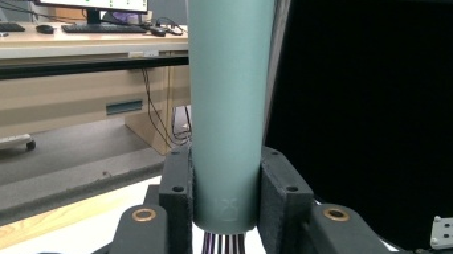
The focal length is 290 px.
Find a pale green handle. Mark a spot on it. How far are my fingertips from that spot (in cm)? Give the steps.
Where the fingertips would meet: at (216, 172), depth ~ 11.4 cm
Pale green handle: at (229, 107), depth ~ 8.2 cm
Forward = object depth - fingertip depth = 8.2 - 11.4 = -3.2 cm
Right of the fingertips ~ 0.1 cm
Down from the fingertips ~ -2.1 cm
Total distance = sqrt(forward**2 + right**2 + down**2) = sqrt((-3.2)**2 + 0.1**2 + (-2.1)**2) = 3.8 cm
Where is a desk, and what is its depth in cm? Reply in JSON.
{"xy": [11, 74], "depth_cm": 95.3}
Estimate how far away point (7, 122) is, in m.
1.339
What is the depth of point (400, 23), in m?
0.789
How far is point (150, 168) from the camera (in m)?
1.860
